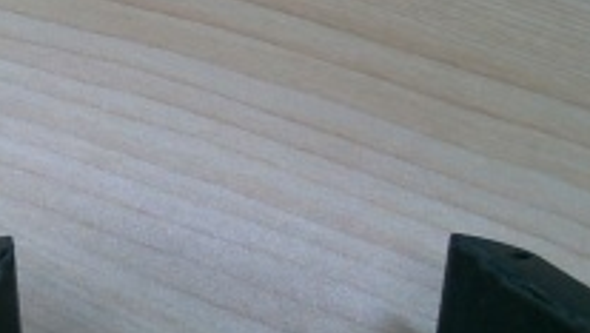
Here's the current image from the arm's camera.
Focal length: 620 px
<question>I need to know: is the point at 508,166 nearer the camera than the point at 377,317 is?</question>
<answer>No</answer>
<question>I want to know how far the point at 81,180 is from the camera. In inches, please. No need to be exact. Digits only.</question>
<answer>5</answer>
<question>The point at 491,308 nearer to the lens than the point at 514,203?</question>
<answer>Yes</answer>
<question>Need depth of the point at 44,115 from the camera. In inches, please. No need to be exact. Digits only.</question>
<answer>5</answer>
<question>Range to the point at 323,52 in inches? No need to be exact. Digits only.</question>
<answer>6</answer>
<question>Could you tell me how far apart the point at 323,52 and the point at 491,308 really are in inches? No need to be exact. Digits only.</question>
<answer>3</answer>
<question>What distance separates the point at 514,203 from the point at 44,115 in inches? No need to be exact. Digits only.</question>
<answer>4</answer>
